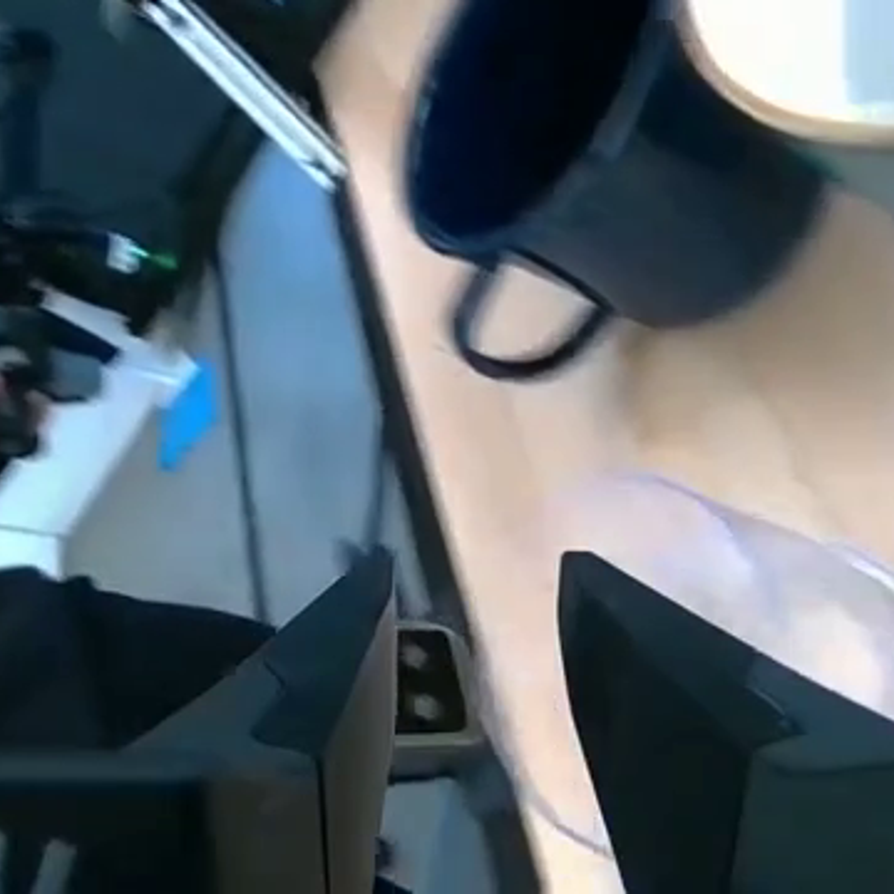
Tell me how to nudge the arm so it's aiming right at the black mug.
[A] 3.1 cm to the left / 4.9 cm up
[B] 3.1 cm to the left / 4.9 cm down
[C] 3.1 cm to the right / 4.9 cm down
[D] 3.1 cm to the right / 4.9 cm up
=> D
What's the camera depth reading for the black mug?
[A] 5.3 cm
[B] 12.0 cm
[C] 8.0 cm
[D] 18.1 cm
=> D
